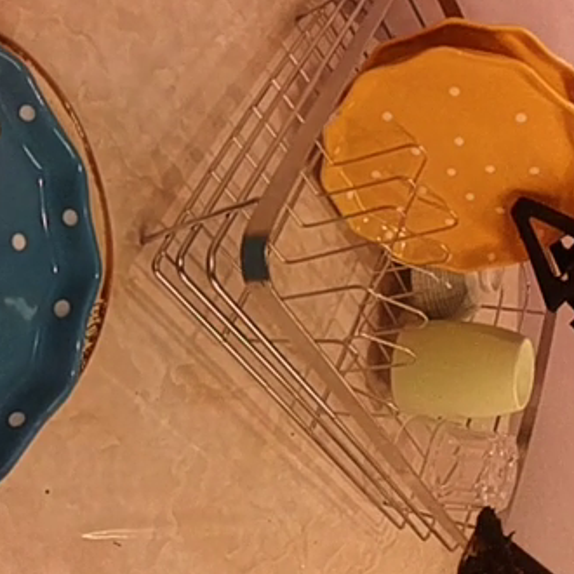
**Question:** Imagine wiping the image blank with a sideways stroke beginning at the right border. Does the pale green mug vanish ahead of the centre point?
**Answer:** Yes.

**Question:** Which half of the frame is the worse place to drop a tool that must not touch the pale green mug, left or right?
**Answer:** Right.

